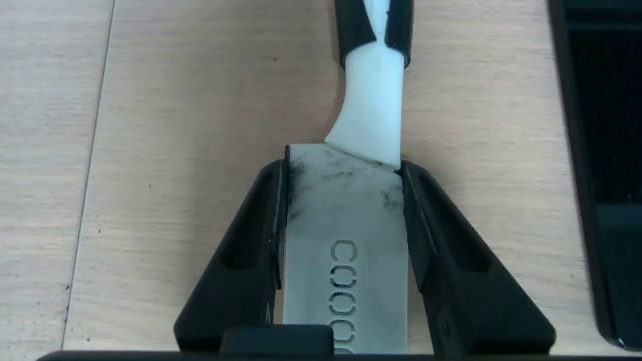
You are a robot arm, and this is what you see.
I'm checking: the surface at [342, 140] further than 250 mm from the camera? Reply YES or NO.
NO.
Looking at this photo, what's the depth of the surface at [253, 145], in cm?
15.5 cm.
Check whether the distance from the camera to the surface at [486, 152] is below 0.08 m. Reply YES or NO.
NO.
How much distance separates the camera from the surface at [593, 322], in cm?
13.7 cm.
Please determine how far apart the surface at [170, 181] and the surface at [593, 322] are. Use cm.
19.4 cm.
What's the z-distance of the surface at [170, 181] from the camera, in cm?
15.1 cm.
